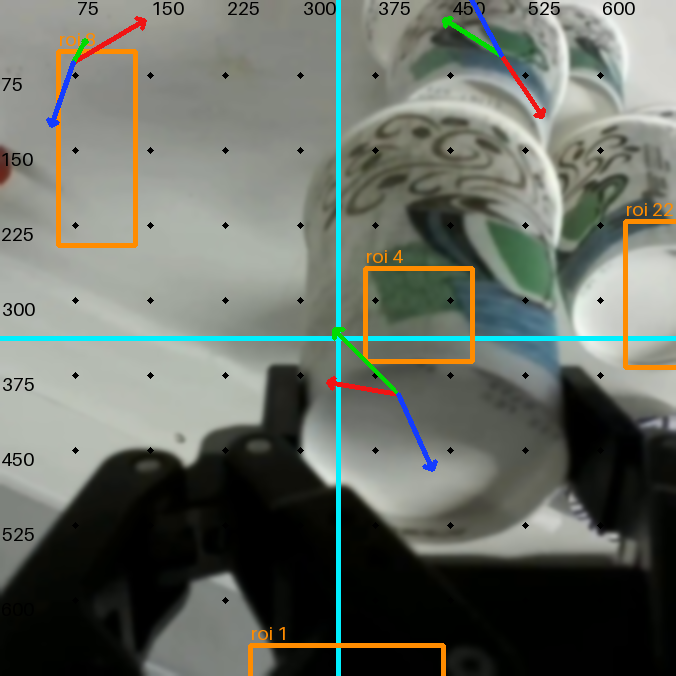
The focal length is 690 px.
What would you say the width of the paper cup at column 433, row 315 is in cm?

5.8cm

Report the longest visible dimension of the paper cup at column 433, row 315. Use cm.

12.2cm

